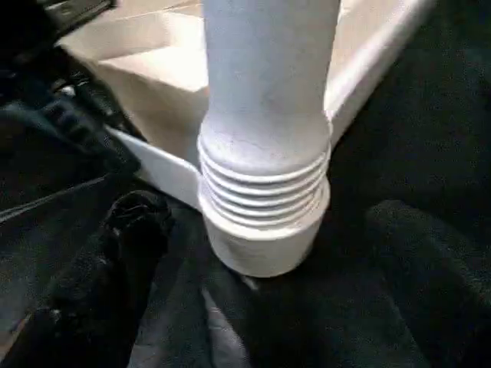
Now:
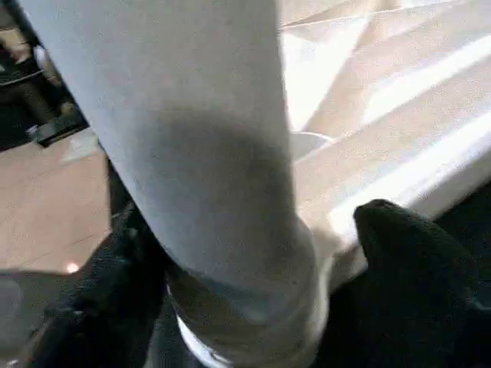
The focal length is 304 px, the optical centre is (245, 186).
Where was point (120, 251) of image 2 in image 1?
on the gripper
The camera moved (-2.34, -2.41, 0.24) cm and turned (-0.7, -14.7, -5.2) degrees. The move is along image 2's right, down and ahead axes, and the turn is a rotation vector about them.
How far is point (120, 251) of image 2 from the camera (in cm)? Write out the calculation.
Match in image 1: it moves with the camera, so can't triangulate
Depth by eye ≈ 7.0 cm
